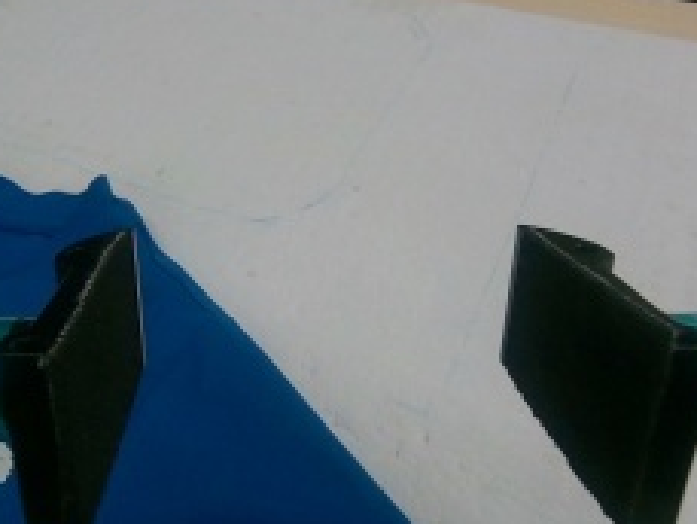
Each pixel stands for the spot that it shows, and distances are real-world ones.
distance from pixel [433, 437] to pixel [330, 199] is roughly 11.1 centimetres
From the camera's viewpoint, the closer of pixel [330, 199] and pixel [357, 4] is pixel [330, 199].
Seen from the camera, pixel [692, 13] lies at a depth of 36.6 centimetres.
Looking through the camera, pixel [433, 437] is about 20.1 centimetres away.
